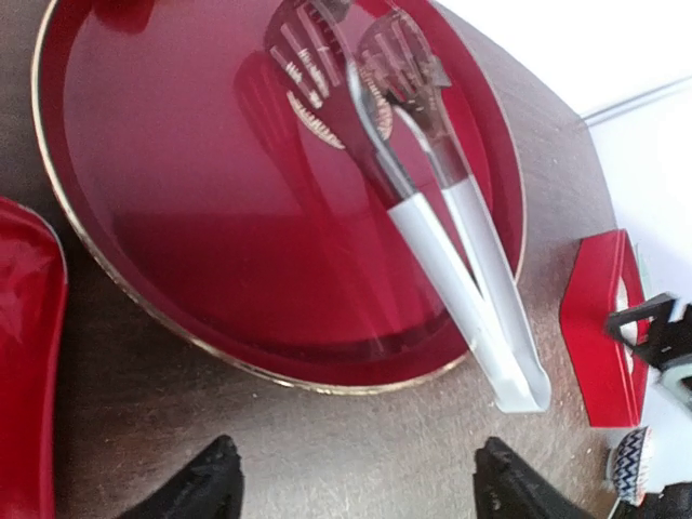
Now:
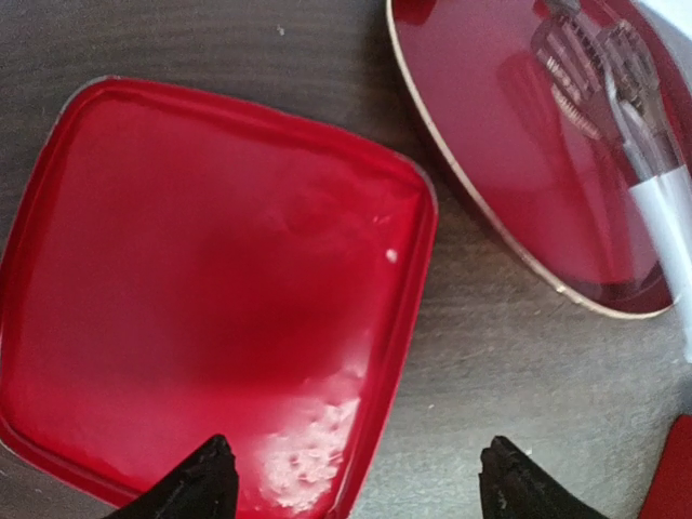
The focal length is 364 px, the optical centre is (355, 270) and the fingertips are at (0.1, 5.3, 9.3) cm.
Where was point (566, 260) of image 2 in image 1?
[312, 327]
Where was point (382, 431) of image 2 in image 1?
out of view
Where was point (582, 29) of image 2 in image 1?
[322, 13]
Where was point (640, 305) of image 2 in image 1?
[420, 361]
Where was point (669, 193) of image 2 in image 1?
[454, 212]
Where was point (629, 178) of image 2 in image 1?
[385, 198]
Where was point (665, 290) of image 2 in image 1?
[457, 334]
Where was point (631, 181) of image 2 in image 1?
[388, 201]
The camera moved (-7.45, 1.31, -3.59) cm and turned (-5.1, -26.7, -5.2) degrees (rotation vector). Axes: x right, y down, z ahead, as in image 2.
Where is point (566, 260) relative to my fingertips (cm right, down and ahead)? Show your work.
In image 1: (312, 327)
Lens distortion: too large to triangulate
Depth by eye ≈ 17.9 cm
Right of the camera ≈ 11.7 cm
Down from the camera ≈ -0.6 cm
Offset = (right, down, depth) - fingertips = (11.7, -0.6, 17.9) - (0.1, 5.3, 9.3) = (11.6, -5.9, 8.6) cm
Between the fingers? no
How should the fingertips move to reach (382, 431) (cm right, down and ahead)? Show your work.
In image 1: out of view, so can't triangulate
Depth by eye ≈ 14.2 cm
Right of the camera ≈ 1.1 cm
Down from the camera ≈ 6.8 cm
Offset = (right, down, depth) - fingertips = (1.1, 6.8, 14.2) - (0.1, 5.3, 9.3) = (1.0, 1.5, 4.9) cm
Between the fingers? no
